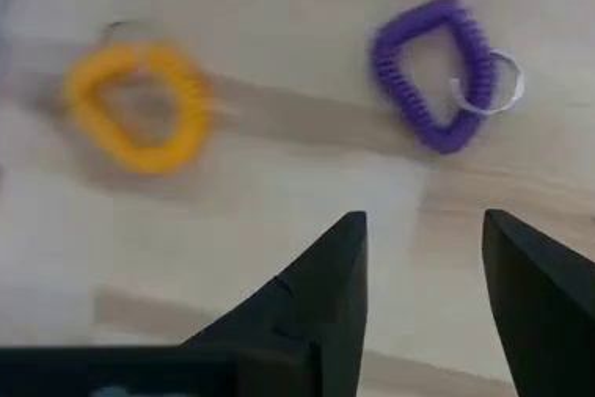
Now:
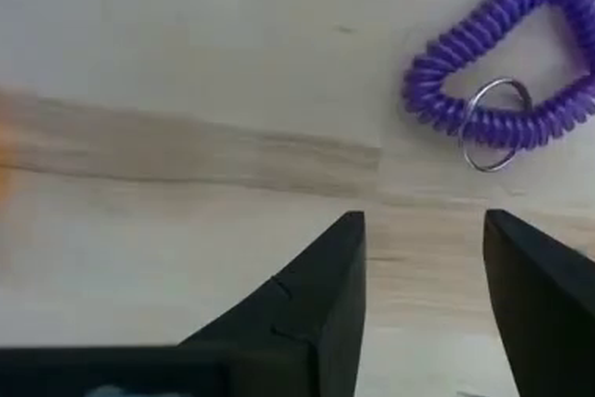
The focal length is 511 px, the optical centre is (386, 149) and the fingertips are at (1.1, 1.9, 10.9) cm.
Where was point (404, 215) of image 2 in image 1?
[470, 181]
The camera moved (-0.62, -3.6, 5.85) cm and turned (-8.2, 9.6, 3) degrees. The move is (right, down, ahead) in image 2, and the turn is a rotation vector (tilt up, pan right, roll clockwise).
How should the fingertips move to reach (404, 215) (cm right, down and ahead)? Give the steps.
Match in image 1: (470, 181)
Lens distortion: small
Corrected for the turn = (470, 181) rotated by (8.2, -9.6, -3) degrees = (383, 105)
Disparity in y = 105 − 215 = -110 px
Pixels from centre = 105 − 149 = -44 px
Depth = (focal length × move down − pixels from centre × move ahead) / disparity = (511 × (-3.6) − (-44) × 5.85) / (-110) = (-1839.6 − (-257.4)) / (-110) = -1582.2 / (-110) = 14.4 cm
Right of the camera = (x − centre x) × depth / focal length = (404 − 386) × 14.4 / 511 = 0.5 cm
Down from the camera = (y − centre y) × depth / focal length = (215 − 149) × 14.4 / 511 = 1.9 cm
From the fingertips = (right, down, depth) − fingertips = (0.5, 1.9, 14.4) − (1.1, 1.9, 10.9) = (-0.6, 0.0, 3.5) cm
Between the fingers? no
